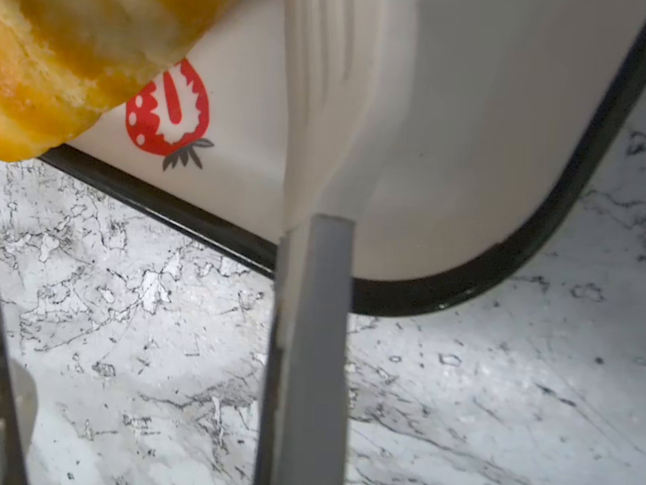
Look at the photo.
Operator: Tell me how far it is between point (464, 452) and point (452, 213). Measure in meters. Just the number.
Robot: 0.069
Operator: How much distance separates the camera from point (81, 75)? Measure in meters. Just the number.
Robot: 0.114
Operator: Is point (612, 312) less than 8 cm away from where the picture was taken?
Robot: nope
